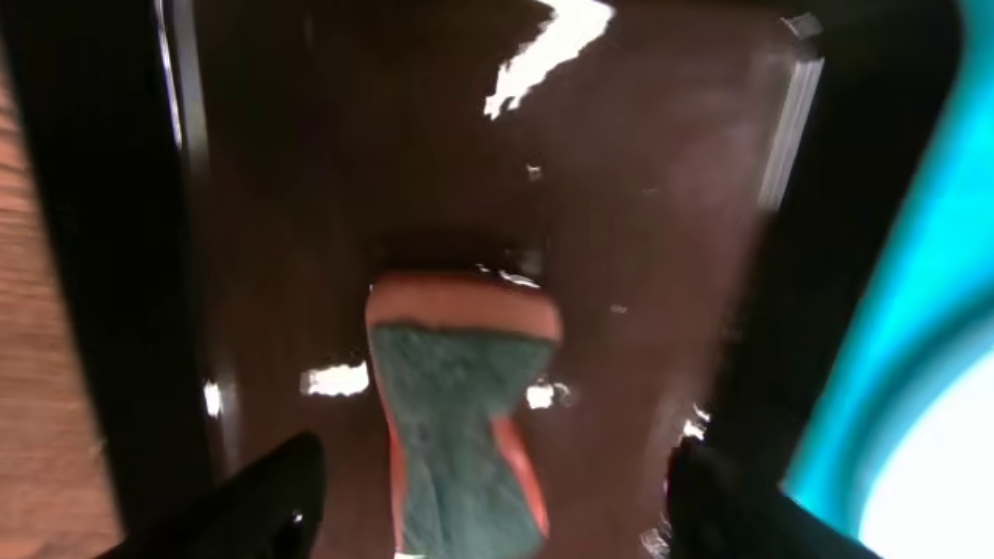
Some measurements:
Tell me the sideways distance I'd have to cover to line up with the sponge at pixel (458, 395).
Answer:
10mm left.
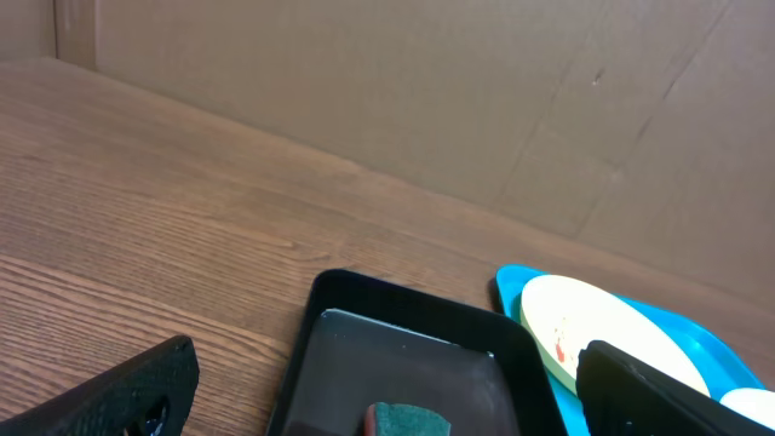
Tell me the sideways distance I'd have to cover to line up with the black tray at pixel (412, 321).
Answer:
20mm right.
